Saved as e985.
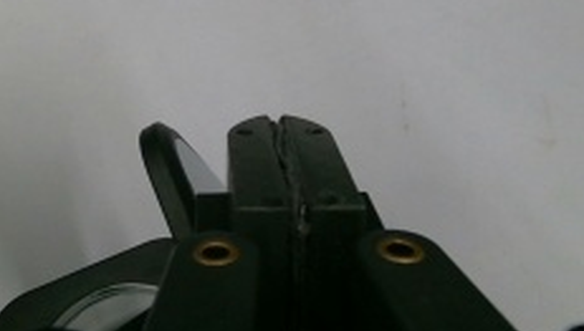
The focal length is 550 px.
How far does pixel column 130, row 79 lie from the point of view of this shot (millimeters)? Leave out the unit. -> 288
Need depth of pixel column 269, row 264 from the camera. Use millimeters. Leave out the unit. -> 80
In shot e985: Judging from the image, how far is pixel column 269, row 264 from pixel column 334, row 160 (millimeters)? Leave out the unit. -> 22
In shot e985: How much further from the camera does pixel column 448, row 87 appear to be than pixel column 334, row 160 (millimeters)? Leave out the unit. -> 212
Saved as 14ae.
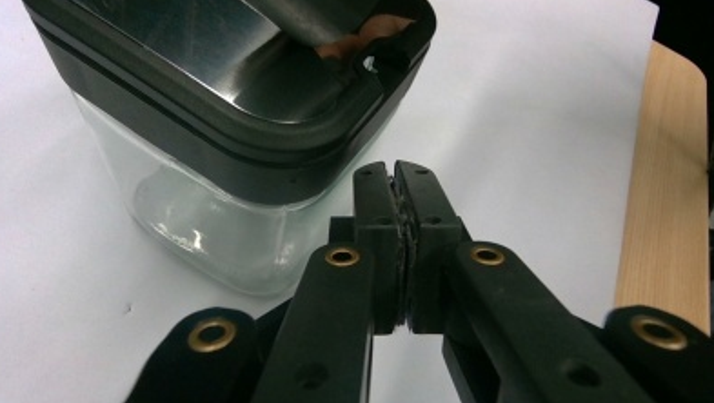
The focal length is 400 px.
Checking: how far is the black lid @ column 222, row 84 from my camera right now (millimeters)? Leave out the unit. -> 73
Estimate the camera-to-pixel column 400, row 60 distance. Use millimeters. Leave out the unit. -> 97
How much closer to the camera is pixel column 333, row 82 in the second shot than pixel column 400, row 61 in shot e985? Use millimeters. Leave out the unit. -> 224
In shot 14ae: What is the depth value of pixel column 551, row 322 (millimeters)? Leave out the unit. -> 51
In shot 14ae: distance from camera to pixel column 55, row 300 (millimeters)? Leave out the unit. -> 124
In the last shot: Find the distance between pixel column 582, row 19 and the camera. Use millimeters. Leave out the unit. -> 329
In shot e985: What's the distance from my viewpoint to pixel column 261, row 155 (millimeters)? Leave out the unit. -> 94
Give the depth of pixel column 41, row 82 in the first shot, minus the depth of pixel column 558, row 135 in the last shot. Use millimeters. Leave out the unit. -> 46
